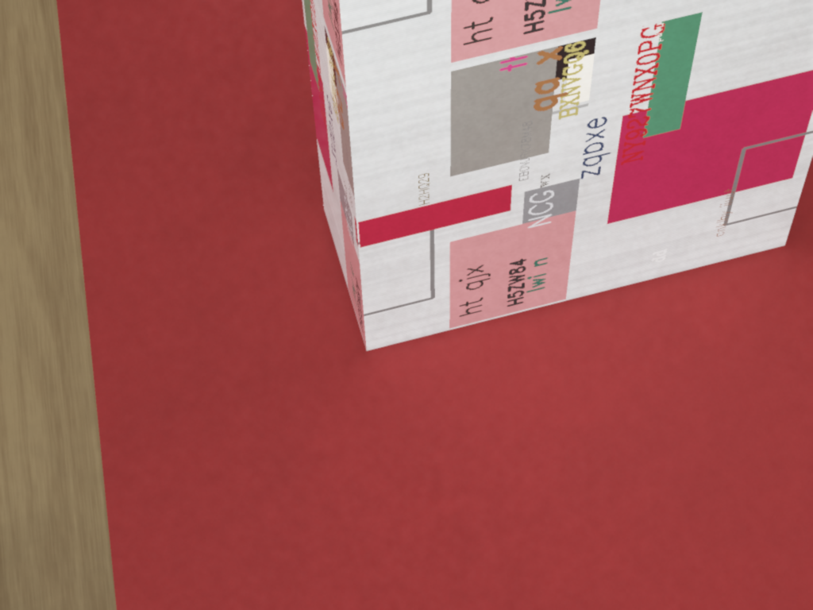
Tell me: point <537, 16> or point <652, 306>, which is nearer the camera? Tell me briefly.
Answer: Comparing how far point <537, 16> and point <652, 306> are from the camera, the nearer is point <537, 16>.
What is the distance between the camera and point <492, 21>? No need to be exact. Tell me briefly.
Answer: Seen from the camera, point <492, 21> lies at a depth of 307 millimeters.
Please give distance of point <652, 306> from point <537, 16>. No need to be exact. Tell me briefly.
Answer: The straight-line distance between point <652, 306> and point <537, 16> is 105 millimeters.
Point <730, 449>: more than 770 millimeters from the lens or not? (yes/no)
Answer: no
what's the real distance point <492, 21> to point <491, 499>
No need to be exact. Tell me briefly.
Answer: Between point <492, 21> and point <491, 499>, the distance is 111 millimeters.
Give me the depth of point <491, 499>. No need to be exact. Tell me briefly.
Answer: The camera is separated from point <491, 499> by 378 millimeters.
